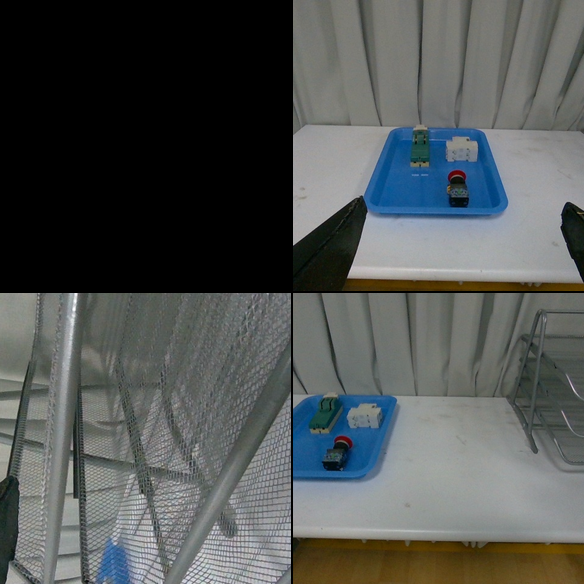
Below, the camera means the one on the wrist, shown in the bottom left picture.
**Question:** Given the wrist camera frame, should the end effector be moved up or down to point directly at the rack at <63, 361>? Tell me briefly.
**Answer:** Should be up.

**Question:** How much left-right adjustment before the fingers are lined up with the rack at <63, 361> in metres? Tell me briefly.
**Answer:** Around 0.025 metres left.

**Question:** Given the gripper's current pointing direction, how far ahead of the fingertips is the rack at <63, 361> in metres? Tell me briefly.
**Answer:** 0.026 metres.

